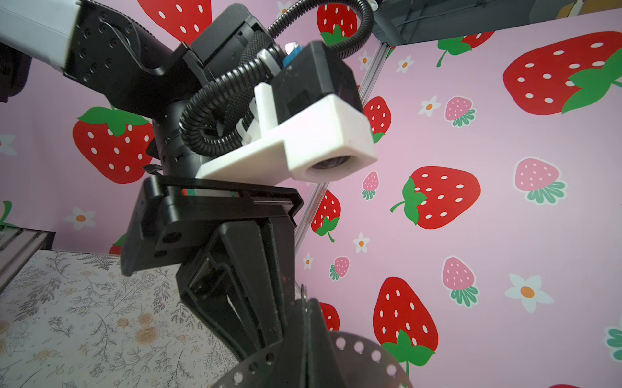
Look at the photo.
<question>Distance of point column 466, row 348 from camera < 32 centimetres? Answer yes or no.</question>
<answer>no</answer>
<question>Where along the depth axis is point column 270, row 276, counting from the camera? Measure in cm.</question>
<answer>around 11.8 centimetres</answer>
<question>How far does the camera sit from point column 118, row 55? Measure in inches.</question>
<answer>around 5.7 inches</answer>
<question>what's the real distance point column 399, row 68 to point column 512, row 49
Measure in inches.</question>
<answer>around 12.7 inches</answer>
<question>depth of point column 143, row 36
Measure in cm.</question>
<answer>around 15.7 centimetres</answer>
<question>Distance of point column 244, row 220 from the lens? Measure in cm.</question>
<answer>around 11.4 centimetres</answer>
